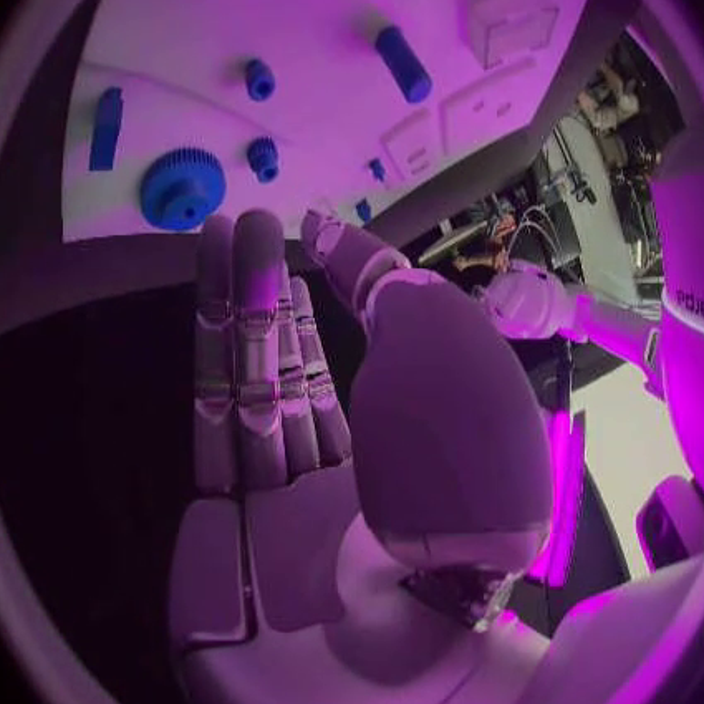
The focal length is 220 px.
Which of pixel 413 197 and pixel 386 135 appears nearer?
pixel 386 135

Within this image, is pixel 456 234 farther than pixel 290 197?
Yes

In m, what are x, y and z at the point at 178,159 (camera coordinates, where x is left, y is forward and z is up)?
(0.107, 0.091, 0.091)

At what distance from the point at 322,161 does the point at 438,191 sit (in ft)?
0.982

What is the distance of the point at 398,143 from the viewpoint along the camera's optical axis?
18.8cm

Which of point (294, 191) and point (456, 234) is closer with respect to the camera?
point (294, 191)

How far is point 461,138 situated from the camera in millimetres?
213

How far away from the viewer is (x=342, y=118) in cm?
13.5

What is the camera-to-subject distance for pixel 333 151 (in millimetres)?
171

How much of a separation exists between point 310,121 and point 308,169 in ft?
0.183

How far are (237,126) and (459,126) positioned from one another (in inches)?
9.28

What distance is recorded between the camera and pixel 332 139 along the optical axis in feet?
0.508

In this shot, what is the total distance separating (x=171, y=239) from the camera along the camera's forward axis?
167 millimetres

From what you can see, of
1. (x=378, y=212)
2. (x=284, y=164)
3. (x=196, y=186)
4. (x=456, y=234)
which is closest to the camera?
(x=196, y=186)

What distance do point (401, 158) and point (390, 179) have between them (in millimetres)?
48

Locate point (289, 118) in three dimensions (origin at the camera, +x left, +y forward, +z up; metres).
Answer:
(0.043, 0.115, 0.124)

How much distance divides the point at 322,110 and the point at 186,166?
0.096 m

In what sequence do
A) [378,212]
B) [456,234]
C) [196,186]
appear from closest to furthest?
1. [196,186]
2. [378,212]
3. [456,234]

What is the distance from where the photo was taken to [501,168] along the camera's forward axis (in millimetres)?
362

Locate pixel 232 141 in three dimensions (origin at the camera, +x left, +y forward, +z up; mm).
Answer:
(81, 111, 111)

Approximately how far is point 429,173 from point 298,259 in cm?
25.6

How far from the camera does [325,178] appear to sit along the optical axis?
205 millimetres

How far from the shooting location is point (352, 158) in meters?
0.192
